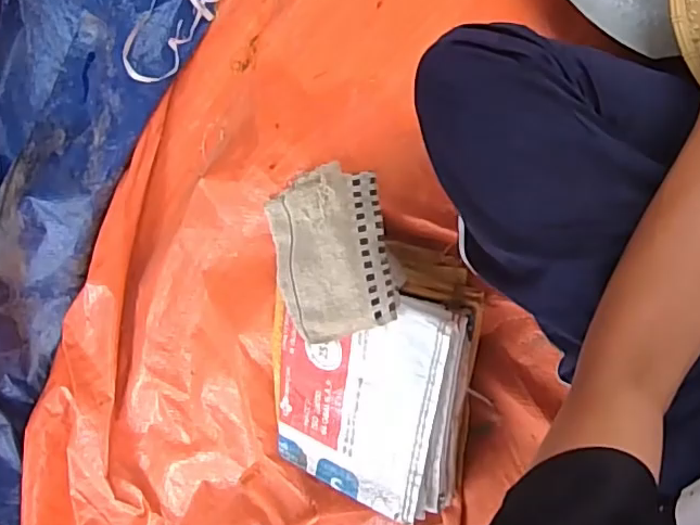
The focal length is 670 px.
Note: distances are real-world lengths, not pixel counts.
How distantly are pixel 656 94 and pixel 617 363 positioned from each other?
268 mm

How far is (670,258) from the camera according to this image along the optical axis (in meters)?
0.386

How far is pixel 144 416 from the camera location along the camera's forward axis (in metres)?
1.035

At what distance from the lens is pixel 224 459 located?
98.0 cm

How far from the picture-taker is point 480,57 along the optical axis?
0.512 metres

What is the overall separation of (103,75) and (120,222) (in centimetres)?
21.6

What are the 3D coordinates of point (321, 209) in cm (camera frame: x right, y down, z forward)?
(-3.1, -5.6, 72.7)

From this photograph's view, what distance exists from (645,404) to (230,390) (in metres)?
0.703

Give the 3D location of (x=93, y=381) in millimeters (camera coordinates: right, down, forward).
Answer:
(-419, 202, 1007)

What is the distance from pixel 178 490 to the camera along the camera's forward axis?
1.043m

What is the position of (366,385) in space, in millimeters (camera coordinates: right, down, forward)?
(13, 133, 724)

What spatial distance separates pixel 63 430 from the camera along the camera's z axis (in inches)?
43.80

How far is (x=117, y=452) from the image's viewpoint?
1092mm

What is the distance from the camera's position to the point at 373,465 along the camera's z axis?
2.423ft

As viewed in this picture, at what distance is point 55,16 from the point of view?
970 millimetres

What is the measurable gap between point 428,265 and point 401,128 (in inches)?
6.20
